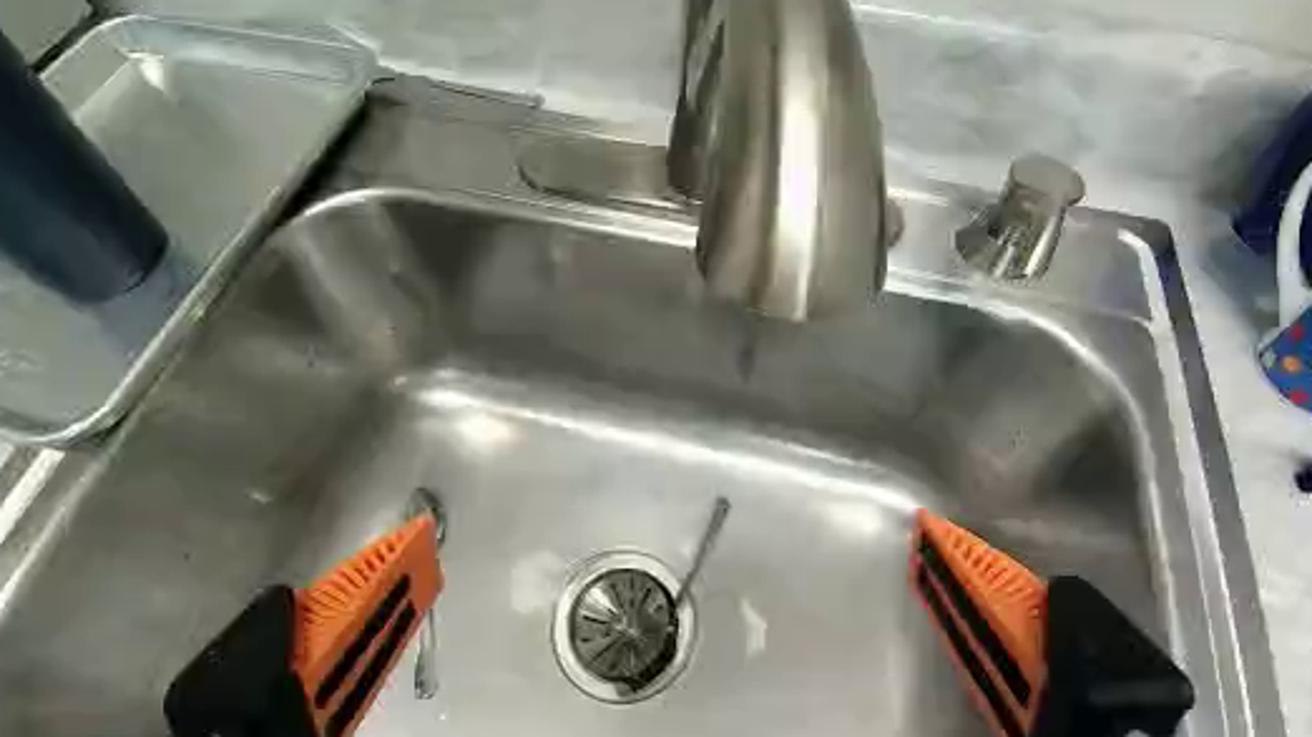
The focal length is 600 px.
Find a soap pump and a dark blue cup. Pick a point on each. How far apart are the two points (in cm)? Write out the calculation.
Soap pump: at (1024, 217), depth ≈ 35.0 cm
Dark blue cup: at (1, 116), depth ≈ 26.7 cm
Gap in the image plane ≈ 51.6 cm
Depth gap = 35.0 - 26.7 = 8.3 cm
Straight-line distance = √(gap in the image plane² + depth gap²) = √(51.6² + 8.3²) = 52.3 cm
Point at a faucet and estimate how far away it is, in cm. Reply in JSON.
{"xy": [795, 142], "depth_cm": 14.9}
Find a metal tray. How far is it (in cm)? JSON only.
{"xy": [222, 94], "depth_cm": 44.7}
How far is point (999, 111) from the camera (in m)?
0.40
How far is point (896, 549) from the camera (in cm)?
49.6
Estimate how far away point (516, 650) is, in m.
0.47
